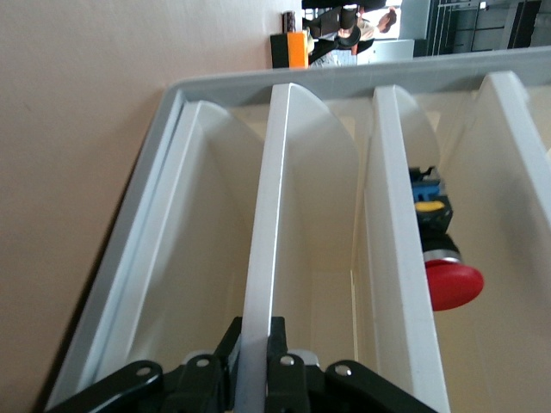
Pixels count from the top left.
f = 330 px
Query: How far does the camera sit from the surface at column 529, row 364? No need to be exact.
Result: Looks like 0.16 m.
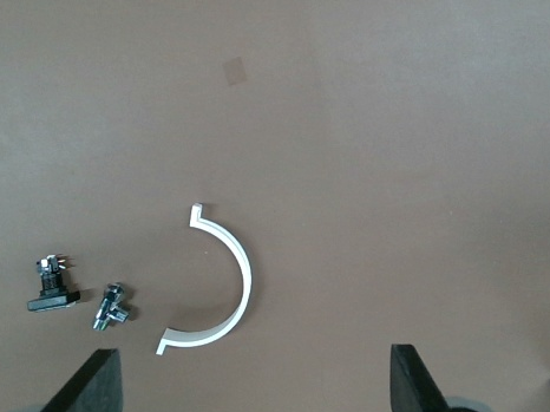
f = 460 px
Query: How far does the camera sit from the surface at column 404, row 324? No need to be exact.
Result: Looks like 0.58 m.
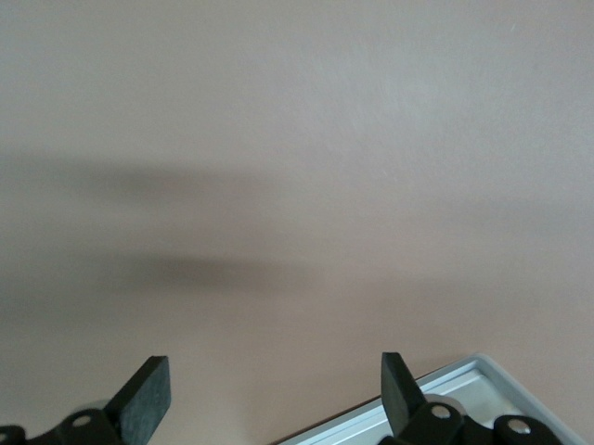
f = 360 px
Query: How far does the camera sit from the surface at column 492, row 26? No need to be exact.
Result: Looks like 0.31 m.
